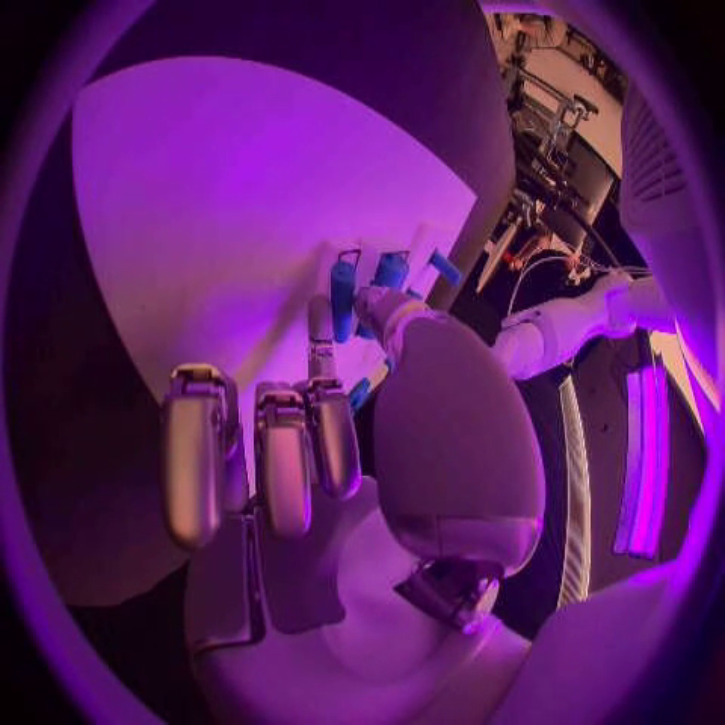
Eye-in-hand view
Q1. Depth-wise, the surface at <428, 150> or the small blue peg near <361, 393>: which comes first? Tell me briefly.
A1. It looks like the surface at <428, 150> is nearer.

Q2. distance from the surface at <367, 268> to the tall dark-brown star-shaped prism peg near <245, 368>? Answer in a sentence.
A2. I'd need a view that shows the tall dark-brown star-shaped prism peg, and this one doesn't.

